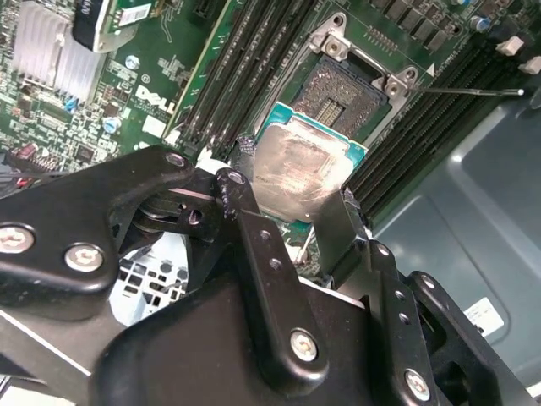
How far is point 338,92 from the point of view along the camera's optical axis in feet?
0.687

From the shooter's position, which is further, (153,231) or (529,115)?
(529,115)

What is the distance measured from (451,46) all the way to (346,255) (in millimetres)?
155

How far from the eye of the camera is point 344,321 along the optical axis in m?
0.083

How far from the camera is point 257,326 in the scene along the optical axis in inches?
2.58

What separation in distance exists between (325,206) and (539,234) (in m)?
0.109

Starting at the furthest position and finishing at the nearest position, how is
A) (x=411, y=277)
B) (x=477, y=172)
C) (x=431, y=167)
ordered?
(x=431, y=167), (x=477, y=172), (x=411, y=277)

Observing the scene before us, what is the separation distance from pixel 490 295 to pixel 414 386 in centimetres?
13.3

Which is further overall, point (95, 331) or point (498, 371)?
point (498, 371)

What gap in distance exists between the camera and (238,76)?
204 millimetres

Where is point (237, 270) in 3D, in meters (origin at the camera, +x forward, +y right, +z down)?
(0.081, -0.007, 0.017)

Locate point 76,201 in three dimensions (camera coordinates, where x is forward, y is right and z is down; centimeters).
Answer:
(7.1, -4.1, 0.0)

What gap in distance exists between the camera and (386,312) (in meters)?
0.084

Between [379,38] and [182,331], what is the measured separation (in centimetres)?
19.5

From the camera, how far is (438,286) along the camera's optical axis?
11.2cm

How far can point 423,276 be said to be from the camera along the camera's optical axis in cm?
11.3

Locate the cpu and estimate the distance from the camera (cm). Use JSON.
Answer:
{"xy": [308, 165], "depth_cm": 14.2}

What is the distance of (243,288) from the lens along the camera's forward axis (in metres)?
0.075
